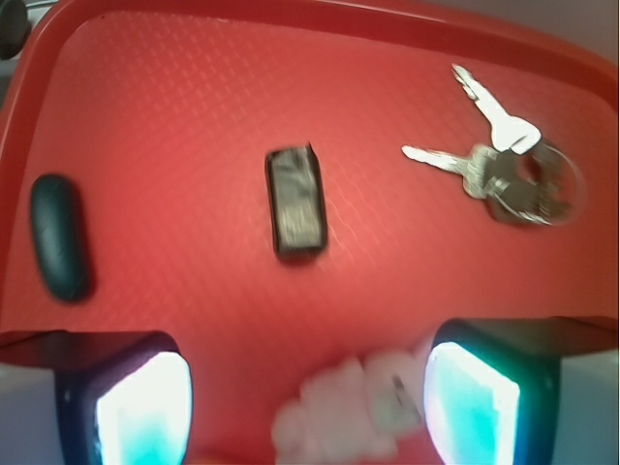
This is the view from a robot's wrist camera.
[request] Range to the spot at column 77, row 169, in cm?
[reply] 18.3 cm.
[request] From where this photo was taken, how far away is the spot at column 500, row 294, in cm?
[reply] 17.7 cm.
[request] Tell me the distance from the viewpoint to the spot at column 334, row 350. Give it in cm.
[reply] 17.4 cm.
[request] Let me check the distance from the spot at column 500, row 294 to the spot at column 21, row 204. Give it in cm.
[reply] 28.8 cm.
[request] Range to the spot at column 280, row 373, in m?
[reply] 0.173 m.
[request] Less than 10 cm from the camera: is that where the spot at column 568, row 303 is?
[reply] Nope.
